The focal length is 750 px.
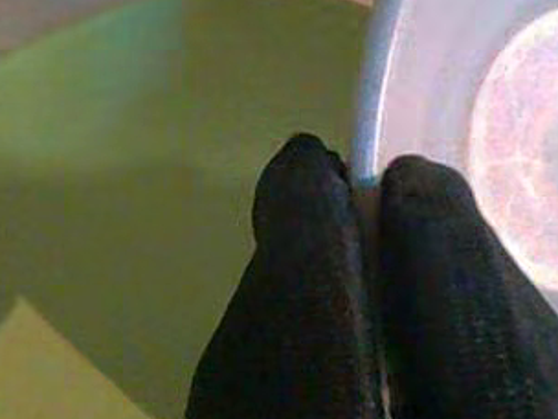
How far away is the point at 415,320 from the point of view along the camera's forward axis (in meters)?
0.070

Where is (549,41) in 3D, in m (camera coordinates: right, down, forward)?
(0.051, -0.032, 0.136)

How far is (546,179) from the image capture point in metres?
0.140

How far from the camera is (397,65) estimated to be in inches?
3.16

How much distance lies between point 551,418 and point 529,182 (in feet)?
0.283

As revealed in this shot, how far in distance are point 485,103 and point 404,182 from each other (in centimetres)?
5.9

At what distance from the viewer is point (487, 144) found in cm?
13.5

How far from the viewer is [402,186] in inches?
3.22

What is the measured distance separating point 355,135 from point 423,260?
0.019 meters

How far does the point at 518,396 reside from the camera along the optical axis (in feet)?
0.199

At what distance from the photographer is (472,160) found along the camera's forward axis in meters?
0.134

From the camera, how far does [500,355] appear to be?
63 mm

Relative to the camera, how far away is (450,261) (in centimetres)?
7.1

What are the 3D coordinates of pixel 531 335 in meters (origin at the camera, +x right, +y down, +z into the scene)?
(0.022, 0.011, 0.064)

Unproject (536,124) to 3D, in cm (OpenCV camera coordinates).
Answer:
(4.9, -1.6, 13.8)
